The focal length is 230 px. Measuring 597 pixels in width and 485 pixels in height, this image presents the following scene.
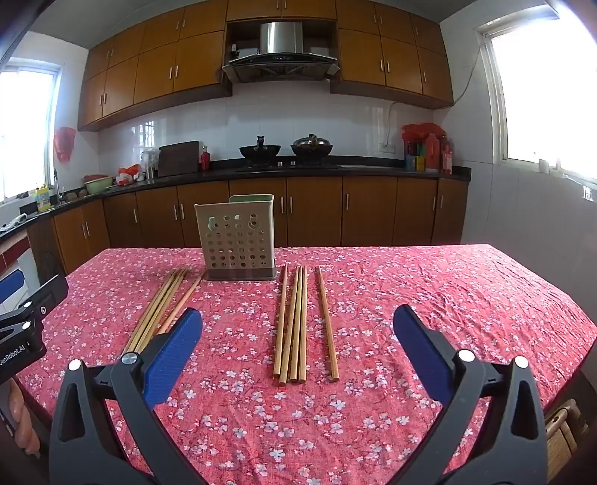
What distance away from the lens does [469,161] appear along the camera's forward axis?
4.890 ft

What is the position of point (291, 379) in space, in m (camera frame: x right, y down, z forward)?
(-0.006, 0.139, 0.206)

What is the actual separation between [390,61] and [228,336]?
213.8cm

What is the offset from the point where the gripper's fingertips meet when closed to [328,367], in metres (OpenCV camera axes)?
(0.033, 0.100, 0.096)

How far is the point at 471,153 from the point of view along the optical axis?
1443 mm

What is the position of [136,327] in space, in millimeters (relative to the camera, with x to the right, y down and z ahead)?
(-236, 123, 259)

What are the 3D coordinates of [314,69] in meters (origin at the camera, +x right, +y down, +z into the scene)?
(0.130, -1.387, 1.461)

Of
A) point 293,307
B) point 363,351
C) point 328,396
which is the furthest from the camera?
point 293,307

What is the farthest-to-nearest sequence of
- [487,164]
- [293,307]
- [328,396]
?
1. [487,164]
2. [293,307]
3. [328,396]

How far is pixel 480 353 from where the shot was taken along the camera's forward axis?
0.201 m

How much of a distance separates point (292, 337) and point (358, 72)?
74.73 inches

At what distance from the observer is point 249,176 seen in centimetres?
143.7

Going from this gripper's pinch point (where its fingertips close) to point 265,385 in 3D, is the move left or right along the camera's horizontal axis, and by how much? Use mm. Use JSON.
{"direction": "left", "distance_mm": 34}

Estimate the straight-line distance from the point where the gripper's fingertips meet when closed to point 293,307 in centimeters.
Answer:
20.4

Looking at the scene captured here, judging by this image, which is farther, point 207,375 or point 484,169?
point 484,169

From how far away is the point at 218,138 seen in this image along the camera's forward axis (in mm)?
1839

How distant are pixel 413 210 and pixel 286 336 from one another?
1.643 metres

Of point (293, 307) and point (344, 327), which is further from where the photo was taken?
point (293, 307)

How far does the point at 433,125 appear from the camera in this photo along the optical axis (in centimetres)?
174.8

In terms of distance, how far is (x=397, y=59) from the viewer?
1.351 m

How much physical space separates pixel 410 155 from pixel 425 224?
0.697 metres

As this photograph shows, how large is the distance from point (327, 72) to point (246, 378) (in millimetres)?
2046

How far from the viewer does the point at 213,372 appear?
0.694ft

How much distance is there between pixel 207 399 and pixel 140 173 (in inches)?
90.26

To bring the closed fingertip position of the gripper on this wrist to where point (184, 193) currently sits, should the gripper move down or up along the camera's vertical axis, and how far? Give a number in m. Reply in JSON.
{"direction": "up", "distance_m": 0.373}

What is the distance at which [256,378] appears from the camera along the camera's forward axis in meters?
0.210

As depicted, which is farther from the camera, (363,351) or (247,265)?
(247,265)
